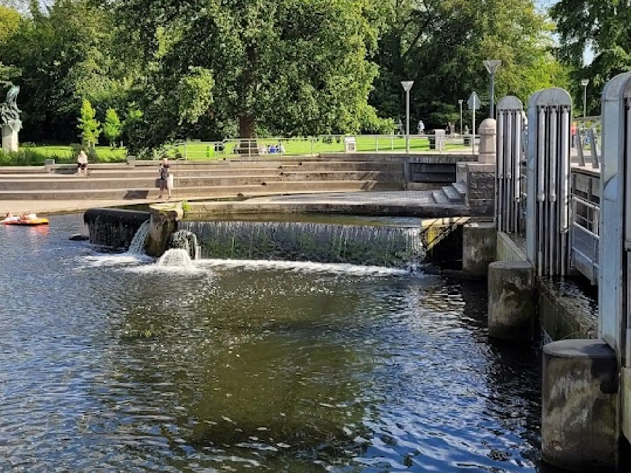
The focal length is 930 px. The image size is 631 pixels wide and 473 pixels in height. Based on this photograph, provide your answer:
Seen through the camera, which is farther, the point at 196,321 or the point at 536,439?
the point at 196,321

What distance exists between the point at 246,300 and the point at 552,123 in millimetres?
5728

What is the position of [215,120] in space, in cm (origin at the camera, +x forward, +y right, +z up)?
(3914, -425, 493)

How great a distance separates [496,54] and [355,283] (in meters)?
43.8

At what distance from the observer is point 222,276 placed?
17976 millimetres

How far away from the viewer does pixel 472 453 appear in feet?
27.5

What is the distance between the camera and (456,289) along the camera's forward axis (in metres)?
16.7

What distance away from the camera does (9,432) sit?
28.6 feet

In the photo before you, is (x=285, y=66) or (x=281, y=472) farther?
(x=285, y=66)

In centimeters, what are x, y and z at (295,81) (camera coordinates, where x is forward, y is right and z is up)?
(3569, -80, 598)

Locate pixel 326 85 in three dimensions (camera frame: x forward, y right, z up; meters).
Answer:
(36.08, 0.43, 5.86)

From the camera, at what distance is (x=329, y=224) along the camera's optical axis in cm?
2051

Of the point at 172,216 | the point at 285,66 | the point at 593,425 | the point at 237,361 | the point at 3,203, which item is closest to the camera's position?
the point at 593,425

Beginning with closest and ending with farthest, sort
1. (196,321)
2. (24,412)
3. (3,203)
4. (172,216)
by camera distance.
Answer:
(24,412) → (196,321) → (172,216) → (3,203)

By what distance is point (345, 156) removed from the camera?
33996mm

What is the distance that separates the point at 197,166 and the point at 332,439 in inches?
962

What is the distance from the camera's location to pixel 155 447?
8389mm

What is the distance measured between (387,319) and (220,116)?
2515cm

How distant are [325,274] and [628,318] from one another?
1108 centimetres

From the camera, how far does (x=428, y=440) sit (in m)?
8.67

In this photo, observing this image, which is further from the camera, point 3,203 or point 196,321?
point 3,203

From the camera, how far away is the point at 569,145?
12.3 metres

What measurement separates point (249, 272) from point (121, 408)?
9.02m
